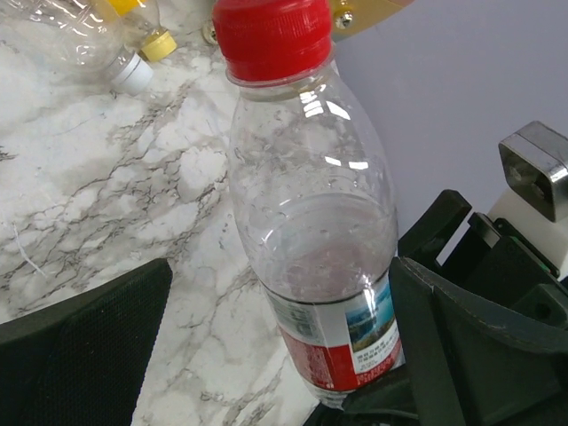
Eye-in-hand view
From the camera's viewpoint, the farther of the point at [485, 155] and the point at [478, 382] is the point at [485, 155].
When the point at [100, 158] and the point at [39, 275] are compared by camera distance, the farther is the point at [100, 158].
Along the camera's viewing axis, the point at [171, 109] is 0.396 m out.
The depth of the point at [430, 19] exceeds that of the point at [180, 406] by 0.280 m.
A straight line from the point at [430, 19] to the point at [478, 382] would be 0.685 m long.
